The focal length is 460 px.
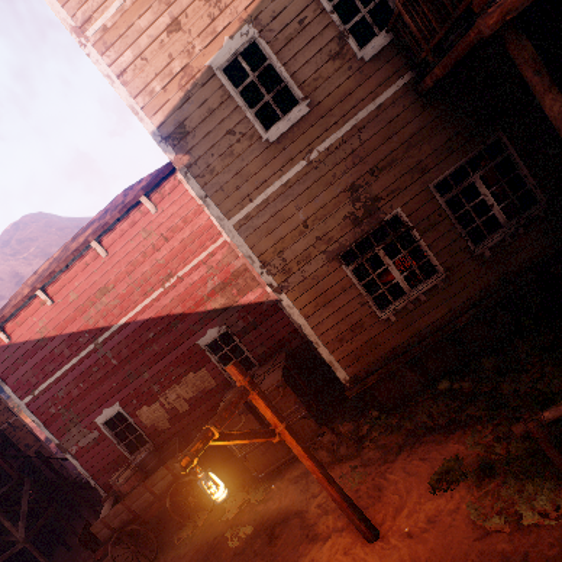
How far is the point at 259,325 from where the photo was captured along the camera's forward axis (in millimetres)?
12120

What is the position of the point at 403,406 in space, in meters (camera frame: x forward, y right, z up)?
(9.33, 2.47, -2.60)

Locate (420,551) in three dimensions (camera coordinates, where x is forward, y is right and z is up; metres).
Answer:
(5.82, 1.83, -3.56)

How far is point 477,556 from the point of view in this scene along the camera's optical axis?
17.2ft

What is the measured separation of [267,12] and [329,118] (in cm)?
196

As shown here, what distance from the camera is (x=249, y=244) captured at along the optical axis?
8.85 meters

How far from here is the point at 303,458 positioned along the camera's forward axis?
6334 mm

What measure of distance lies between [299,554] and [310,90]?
25.7 ft

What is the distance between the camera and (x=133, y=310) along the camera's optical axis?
12230mm

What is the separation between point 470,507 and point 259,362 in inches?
279

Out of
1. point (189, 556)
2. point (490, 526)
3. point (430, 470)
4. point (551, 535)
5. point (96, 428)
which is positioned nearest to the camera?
point (551, 535)

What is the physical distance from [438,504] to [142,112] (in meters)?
8.05

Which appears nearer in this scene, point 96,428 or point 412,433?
point 412,433

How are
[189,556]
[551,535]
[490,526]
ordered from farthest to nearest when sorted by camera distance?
[189,556]
[490,526]
[551,535]

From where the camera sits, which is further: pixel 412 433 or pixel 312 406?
pixel 312 406

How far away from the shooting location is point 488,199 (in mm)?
8535

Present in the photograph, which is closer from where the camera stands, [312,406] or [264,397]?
[264,397]

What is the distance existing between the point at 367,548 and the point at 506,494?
212 cm

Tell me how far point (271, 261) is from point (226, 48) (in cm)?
368

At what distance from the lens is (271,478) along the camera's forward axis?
10.3 m

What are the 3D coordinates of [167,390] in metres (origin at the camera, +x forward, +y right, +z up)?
(12.56, -3.20, -3.11)

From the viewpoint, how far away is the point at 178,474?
10.8 m

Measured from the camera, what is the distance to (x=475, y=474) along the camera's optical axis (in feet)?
20.7
